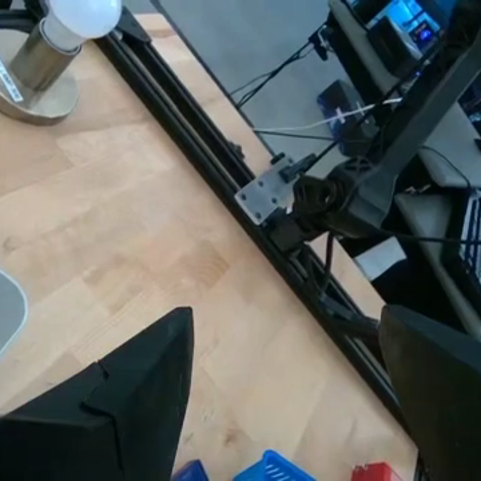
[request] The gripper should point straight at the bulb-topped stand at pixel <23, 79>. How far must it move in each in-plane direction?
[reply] left: 22.5 centimetres; up: 6.4 centimetres
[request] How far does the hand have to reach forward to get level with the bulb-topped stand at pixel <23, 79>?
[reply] 34.5 centimetres
